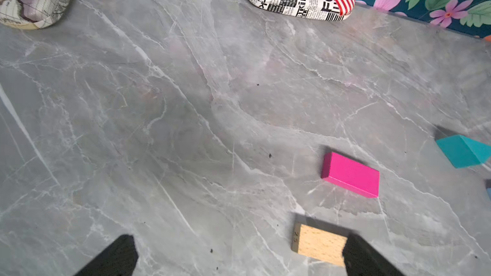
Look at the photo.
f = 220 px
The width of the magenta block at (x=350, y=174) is 3.1 cm.
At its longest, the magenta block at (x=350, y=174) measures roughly 6.5 cm.
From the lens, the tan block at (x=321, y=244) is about 20.5 cm away.
